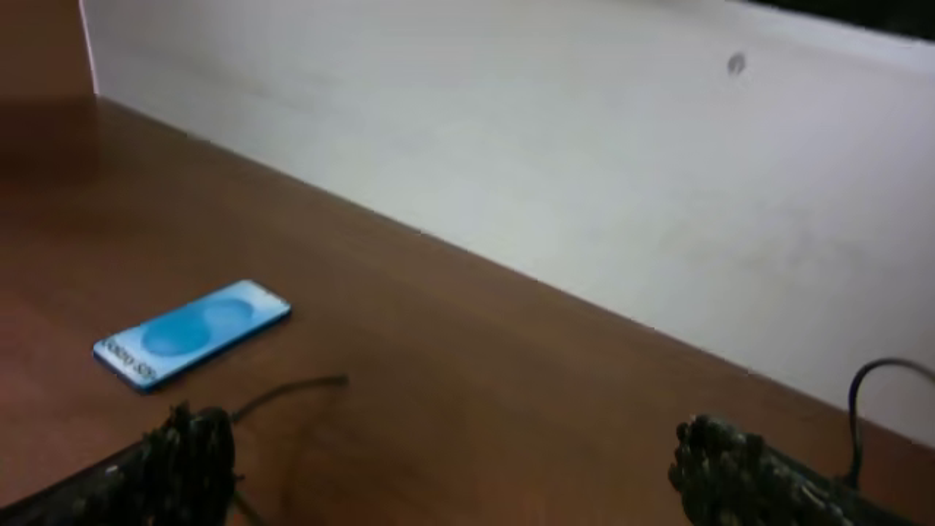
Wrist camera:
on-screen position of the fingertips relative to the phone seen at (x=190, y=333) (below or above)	below
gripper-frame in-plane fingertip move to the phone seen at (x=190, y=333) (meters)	left: 0.25 and down: 0.17
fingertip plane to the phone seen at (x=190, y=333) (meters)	0.29
